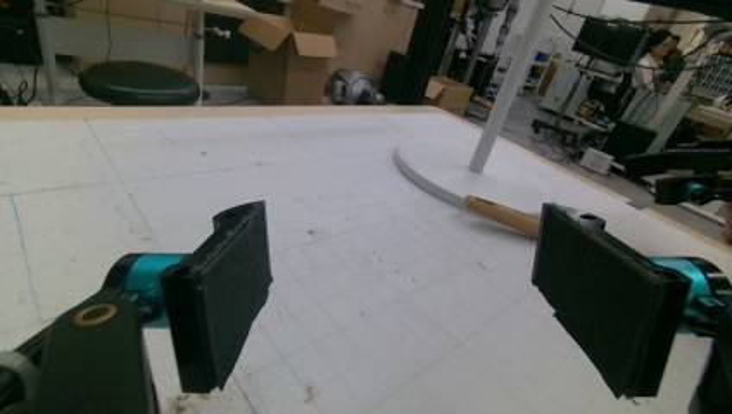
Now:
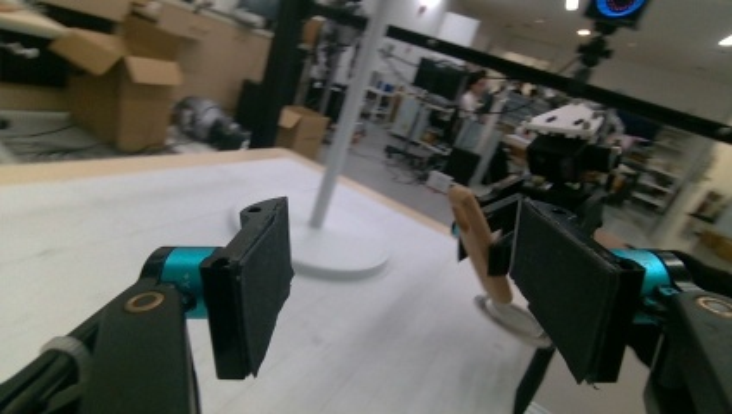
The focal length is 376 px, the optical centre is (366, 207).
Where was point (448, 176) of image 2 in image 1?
[607, 155]
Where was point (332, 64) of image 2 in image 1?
[479, 32]
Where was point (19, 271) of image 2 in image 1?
[244, 174]
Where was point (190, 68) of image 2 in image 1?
[344, 41]
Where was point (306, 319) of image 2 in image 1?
[471, 247]
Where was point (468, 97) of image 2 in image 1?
[646, 62]
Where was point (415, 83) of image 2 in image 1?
[574, 48]
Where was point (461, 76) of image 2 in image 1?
[640, 35]
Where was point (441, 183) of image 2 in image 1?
[597, 163]
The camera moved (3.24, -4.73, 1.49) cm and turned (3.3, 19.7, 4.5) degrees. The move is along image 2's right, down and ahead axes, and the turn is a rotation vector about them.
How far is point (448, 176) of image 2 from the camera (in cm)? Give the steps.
Match in image 1: (607, 155)
Lens distortion: small
With the camera's turn undone = (607, 155) rotated by (-3.3, -19.7, -4.5) degrees = (449, 171)
Parallax in y = 171 - 176 = -5 px, too small to triangulate
Depth by eye ~ 348.5 cm
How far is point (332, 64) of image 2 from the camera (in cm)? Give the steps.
Match in image 1: (479, 32)
Lens distortion: small
With the camera's turn undone = (479, 32) rotated by (-3.3, -19.7, -4.5) degrees = (333, 61)
Parallax in y = 61 - 64 = -3 px, too small to triangulate
Depth by eye ~ 361.7 cm
